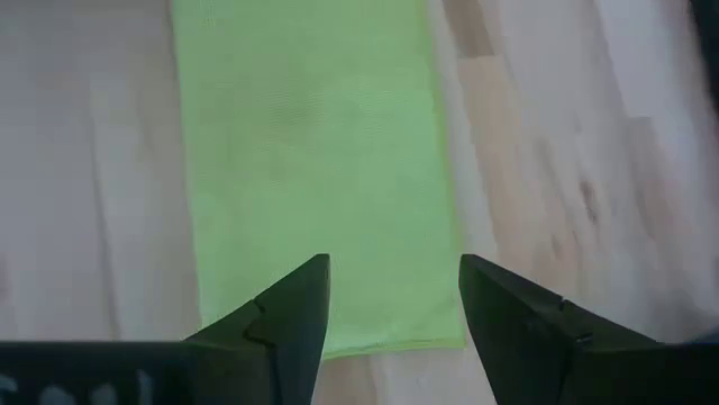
* **Up/down (gripper camera) from the gripper's centerline to the lime green towel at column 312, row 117:** up
* **lateral correction for the lime green towel:** left
* **end effector approach offset of the lime green towel:** 4.9 inches
